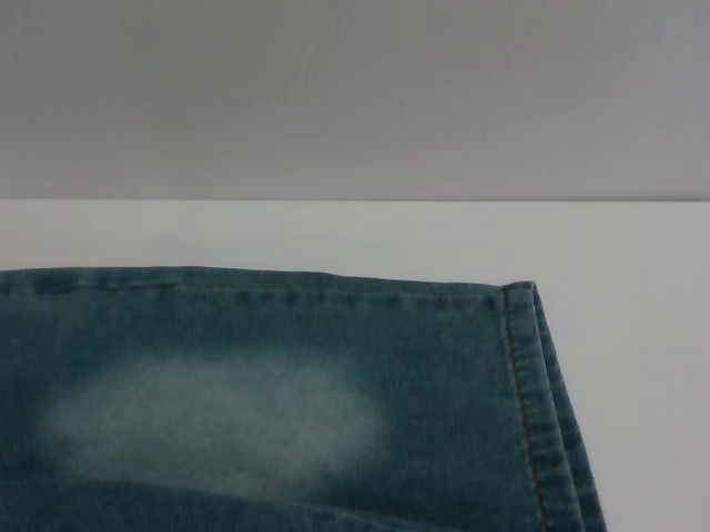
Query: Distance of the spot at (x=413, y=444) from the lens?
A. 197 mm
B. 525 mm
C. 322 mm
Result: C. 322 mm
Query: Which is nearer to us in this shot, the spot at (x=120, y=96) or the spot at (x=669, y=502)?
A. the spot at (x=120, y=96)
B. the spot at (x=669, y=502)
Result: B. the spot at (x=669, y=502)
Query: Find the depth of the spot at (x=526, y=333).
A. 89 mm
B. 739 mm
C. 180 mm
D. 365 mm
Result: D. 365 mm
Query: Depth reading at the spot at (x=662, y=149)?
A. 436 mm
B. 289 mm
Result: A. 436 mm
Query: So how far is the spot at (x=413, y=444) from the spot at (x=70, y=501)?
A. 71 mm
B. 152 mm
C. 104 mm
D. 222 mm
Result: B. 152 mm
Query: Which has more distance from the camera: the spot at (x=70, y=501) or the spot at (x=401, y=349)?
A. the spot at (x=401, y=349)
B. the spot at (x=70, y=501)
Result: A. the spot at (x=401, y=349)
